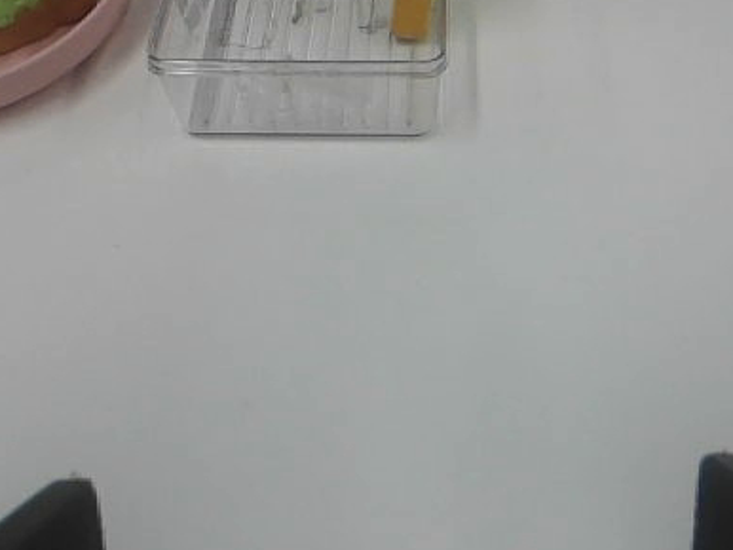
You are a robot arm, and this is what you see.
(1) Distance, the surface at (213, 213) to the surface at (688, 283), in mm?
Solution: 206
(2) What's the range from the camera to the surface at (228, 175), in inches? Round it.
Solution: 17
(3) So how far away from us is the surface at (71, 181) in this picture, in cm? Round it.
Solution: 44
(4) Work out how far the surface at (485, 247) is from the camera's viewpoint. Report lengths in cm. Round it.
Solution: 41
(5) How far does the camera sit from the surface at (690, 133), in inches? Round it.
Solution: 17
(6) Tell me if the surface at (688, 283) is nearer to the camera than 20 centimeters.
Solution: No
